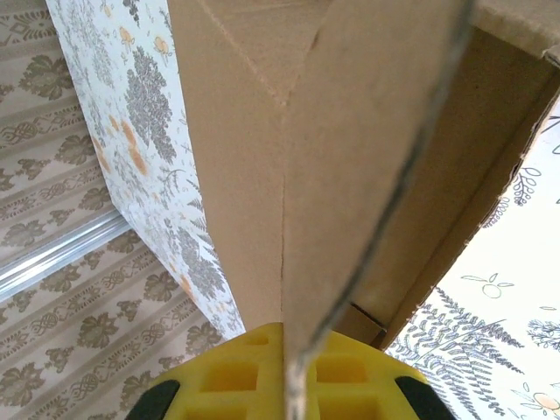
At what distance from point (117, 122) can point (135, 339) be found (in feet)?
1.405

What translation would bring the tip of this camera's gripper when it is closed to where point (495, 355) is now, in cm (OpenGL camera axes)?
(11.0, -4.1, -8.3)

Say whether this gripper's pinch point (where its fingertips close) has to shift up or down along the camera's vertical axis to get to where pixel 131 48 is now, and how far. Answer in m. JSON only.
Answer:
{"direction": "up", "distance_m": 0.174}

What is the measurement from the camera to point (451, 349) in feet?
0.652

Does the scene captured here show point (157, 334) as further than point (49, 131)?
Yes

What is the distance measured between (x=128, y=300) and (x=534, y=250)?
70.2 centimetres

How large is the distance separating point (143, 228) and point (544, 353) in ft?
1.928

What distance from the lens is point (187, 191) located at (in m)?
0.365

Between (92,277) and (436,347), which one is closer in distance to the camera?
(436,347)

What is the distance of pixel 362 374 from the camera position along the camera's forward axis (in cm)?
6.7

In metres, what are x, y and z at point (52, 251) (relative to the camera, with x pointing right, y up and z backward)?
(-0.460, -0.083, -0.674)

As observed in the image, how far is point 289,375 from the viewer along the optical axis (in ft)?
0.209

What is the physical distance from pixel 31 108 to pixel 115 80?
0.214 meters

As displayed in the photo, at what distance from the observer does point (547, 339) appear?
0.151 metres

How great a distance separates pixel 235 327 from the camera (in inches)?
19.99

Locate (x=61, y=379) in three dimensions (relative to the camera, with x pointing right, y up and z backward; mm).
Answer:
(-382, -293, -584)

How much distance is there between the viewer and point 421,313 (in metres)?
0.201

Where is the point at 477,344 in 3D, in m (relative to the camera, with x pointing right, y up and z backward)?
(0.105, -0.072, -0.182)

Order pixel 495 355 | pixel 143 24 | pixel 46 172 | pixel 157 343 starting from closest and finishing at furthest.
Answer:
pixel 495 355 → pixel 143 24 → pixel 46 172 → pixel 157 343

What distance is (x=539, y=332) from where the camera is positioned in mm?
151

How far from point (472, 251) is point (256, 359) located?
126mm

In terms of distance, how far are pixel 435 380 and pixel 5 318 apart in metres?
0.728

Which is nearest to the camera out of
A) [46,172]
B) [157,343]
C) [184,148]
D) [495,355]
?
[495,355]

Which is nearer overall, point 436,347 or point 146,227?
point 436,347

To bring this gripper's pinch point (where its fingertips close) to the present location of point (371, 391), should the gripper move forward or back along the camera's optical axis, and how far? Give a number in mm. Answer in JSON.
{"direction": "back", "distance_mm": 34}

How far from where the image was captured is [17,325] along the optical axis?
2.017 ft

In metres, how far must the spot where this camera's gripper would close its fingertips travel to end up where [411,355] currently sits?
0.173
